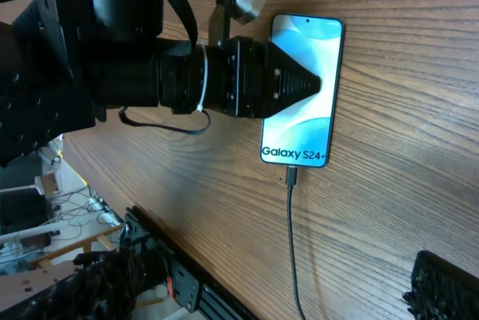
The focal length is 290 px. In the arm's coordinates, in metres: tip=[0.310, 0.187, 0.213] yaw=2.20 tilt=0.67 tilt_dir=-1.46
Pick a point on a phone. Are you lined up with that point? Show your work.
Phone: pixel (306, 36)
Going straight down, the gripper lands at: (410, 173)
Offset right in the picture ≈ -0.111 m
Offset up in the picture ≈ 0.143 m
Picture right, in the arm's axes = (cos(yaw), sin(yaw)) = (cos(2.20), sin(2.20)) = (-0.589, 0.808)
Picture up, in the arm's axes = (-sin(yaw), cos(yaw)) = (-0.808, -0.589)
Move = offset right * picture right + offset up * picture up = -0.111 * (-0.589, 0.808) + 0.143 * (-0.808, -0.589) = (-0.050, -0.174) m
Goal = tip + move = (0.310, 0.187) + (-0.050, -0.174) = (0.260, 0.013) m
Distance to move = sqrt((-0.050)^2 + (-0.174)^2) = 0.181 m
Lined up (within 0.02 m)? 0.181 >= 0.02, so no
